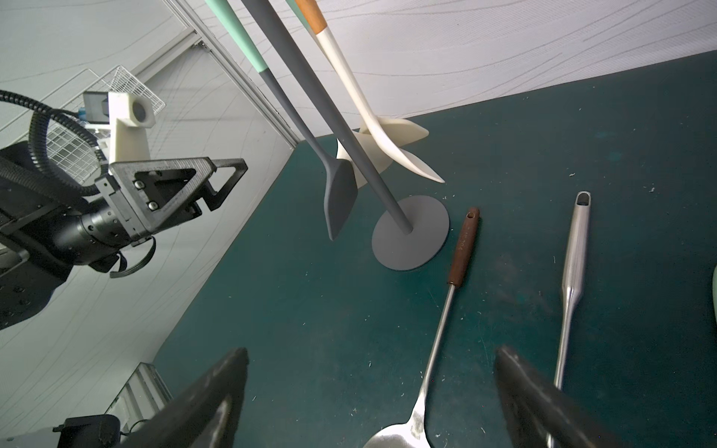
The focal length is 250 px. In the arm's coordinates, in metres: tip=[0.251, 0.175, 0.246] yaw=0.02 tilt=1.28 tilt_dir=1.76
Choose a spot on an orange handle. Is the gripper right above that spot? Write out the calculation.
Orange handle: at (317, 19)
Going straight down, the gripper lands at: (485, 436)
Error right in the image ≈ -0.015 m
Error up in the image ≈ 0.249 m
Image right, in the arm's axes = (cos(yaw), sin(yaw)) = (cos(0.02), sin(0.02)) = (1.000, 0.020)
Image up, in the arm's axes = (-sin(yaw), cos(yaw)) = (-0.020, 1.000)
Move = error right × image right + error up × image up = -0.015 × (1.000, 0.020) + 0.249 × (-0.020, 1.000) = (-0.020, 0.249) m
Target = tip + move = (0.251, 0.175) + (-0.020, 0.249) = (0.231, 0.424) m
Distance to move = √((-0.020)² + 0.249²) = 0.250 m
Lined up (within 0.02 m)? 0.250 ≥ 0.02, so no
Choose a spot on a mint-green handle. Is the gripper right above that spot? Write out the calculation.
Mint-green handle: at (237, 31)
Going straight down, the gripper lands at: (485, 436)
Error right in the image ≈ -0.075 m
Error up in the image ≈ 0.224 m
Image right, in the arm's axes = (cos(yaw), sin(yaw)) = (cos(0.02), sin(0.02)) = (1.000, 0.020)
Image up, in the arm's axes = (-sin(yaw), cos(yaw)) = (-0.020, 1.000)
Move = error right × image right + error up × image up = -0.075 × (1.000, 0.020) + 0.224 × (-0.020, 1.000) = (-0.079, 0.223) m
Target = tip + move = (0.251, 0.175) + (-0.079, 0.223) = (0.172, 0.398) m
Distance to move = √((-0.079)² + 0.223²) = 0.237 m
Lined up (within 0.02 m)? 0.237 ≥ 0.02, so no
